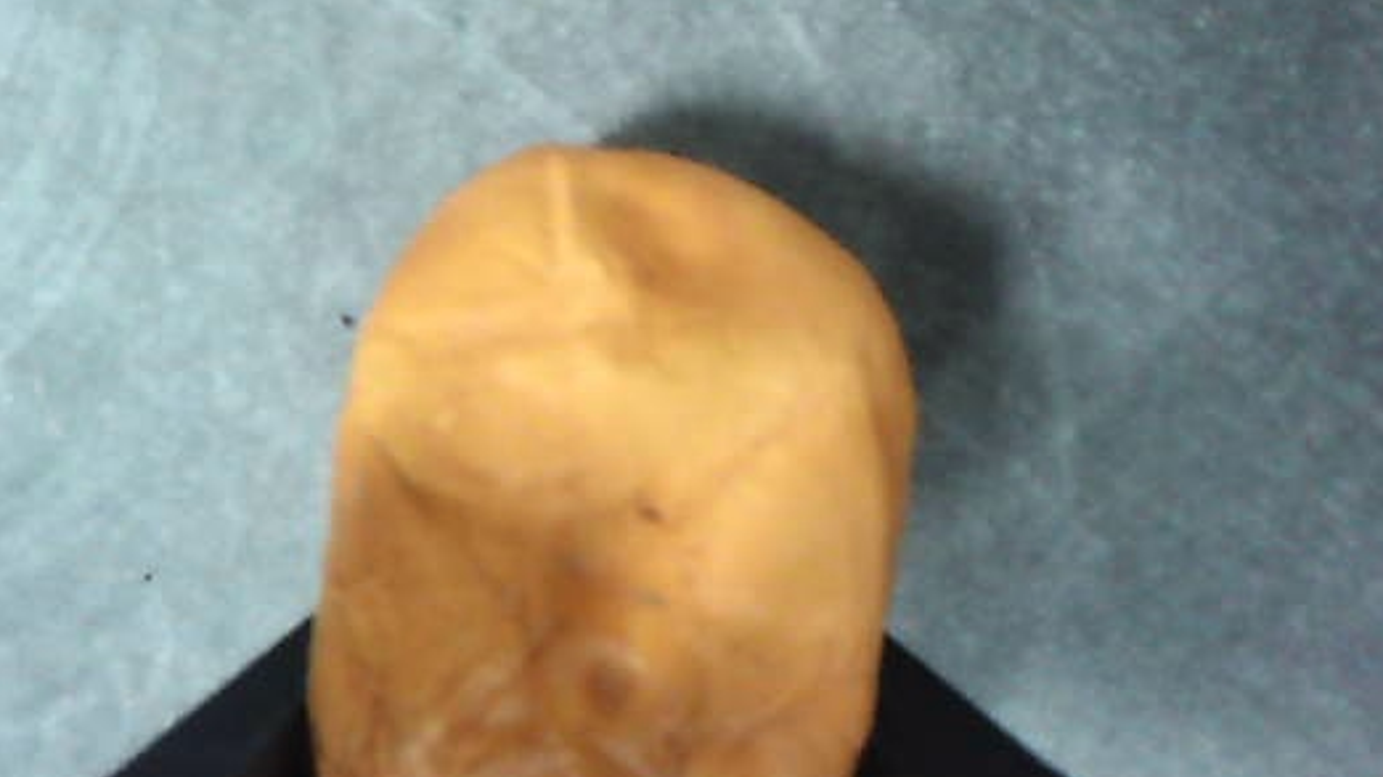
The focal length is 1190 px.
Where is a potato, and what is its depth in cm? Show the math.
Pixel: (629, 430)
Edge pixels: (329, 549), (884, 618)
Size in the image = sqrt((884 - 329)^2 + (618 - 549)^2) = 559 px
True size ≈ 4.2 cm
Depth = focal length * true size / size in the image = 1190 * 4.2 / 559 = 8.9 cm
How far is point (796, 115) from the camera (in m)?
0.124
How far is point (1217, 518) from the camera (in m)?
0.122
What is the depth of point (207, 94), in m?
0.139
